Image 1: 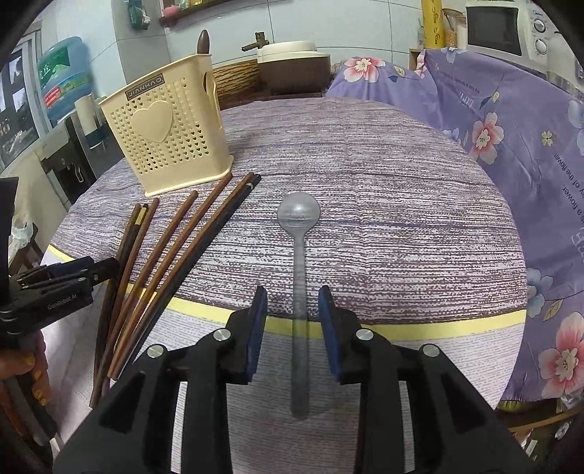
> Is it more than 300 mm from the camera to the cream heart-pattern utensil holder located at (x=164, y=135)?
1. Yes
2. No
2. No
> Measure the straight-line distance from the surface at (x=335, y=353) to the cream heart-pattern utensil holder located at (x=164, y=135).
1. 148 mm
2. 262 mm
2. 262 mm
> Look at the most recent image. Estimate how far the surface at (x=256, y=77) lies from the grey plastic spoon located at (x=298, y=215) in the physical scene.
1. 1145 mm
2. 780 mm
2. 780 mm
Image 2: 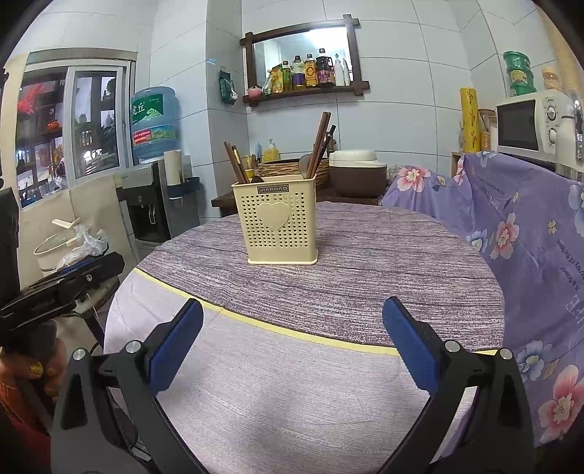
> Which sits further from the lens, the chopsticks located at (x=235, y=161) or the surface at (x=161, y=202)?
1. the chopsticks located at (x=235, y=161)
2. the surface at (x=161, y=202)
2. the surface at (x=161, y=202)
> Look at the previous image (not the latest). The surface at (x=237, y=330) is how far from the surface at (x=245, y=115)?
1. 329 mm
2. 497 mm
2. 497 mm
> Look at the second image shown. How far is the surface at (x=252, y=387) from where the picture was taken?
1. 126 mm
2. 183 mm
2. 183 mm
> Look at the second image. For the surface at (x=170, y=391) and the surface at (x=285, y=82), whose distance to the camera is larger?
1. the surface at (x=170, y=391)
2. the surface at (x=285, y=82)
2. the surface at (x=285, y=82)
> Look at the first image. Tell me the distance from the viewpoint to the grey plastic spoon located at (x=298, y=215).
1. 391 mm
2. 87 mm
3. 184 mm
3. 184 mm
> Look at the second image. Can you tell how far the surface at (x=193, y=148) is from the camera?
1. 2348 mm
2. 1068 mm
2. 1068 mm
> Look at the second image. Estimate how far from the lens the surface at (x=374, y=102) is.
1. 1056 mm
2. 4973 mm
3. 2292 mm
1. 1056 mm
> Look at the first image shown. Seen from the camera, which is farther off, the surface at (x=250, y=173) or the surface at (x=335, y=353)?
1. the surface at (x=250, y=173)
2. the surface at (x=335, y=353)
1. the surface at (x=250, y=173)
